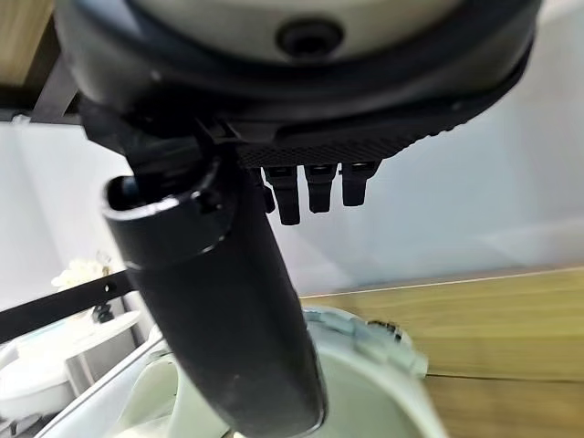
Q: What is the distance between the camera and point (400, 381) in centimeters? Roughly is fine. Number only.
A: 13
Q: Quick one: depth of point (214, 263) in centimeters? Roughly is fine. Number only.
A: 6
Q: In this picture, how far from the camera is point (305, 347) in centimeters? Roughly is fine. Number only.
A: 9
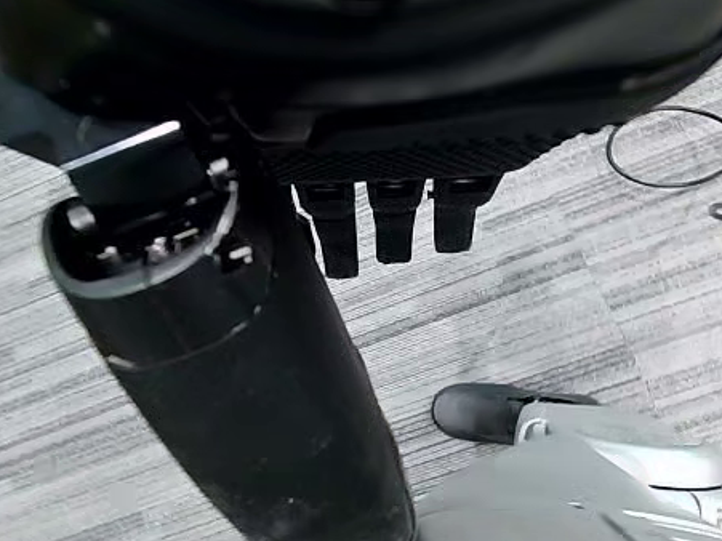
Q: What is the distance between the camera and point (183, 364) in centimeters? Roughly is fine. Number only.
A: 7
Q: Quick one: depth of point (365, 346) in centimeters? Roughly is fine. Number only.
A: 63
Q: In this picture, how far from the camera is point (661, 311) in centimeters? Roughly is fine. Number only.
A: 60
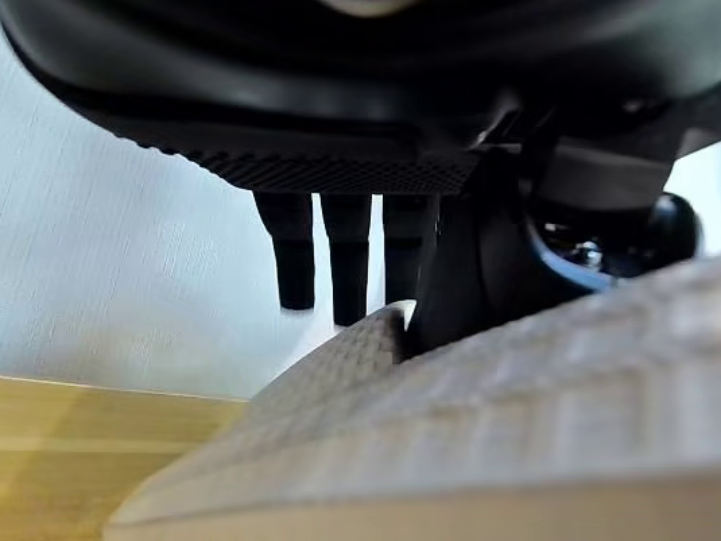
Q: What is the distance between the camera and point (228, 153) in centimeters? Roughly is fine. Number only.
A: 7
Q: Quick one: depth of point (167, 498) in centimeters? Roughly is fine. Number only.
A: 8
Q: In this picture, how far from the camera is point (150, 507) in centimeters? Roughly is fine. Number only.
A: 8
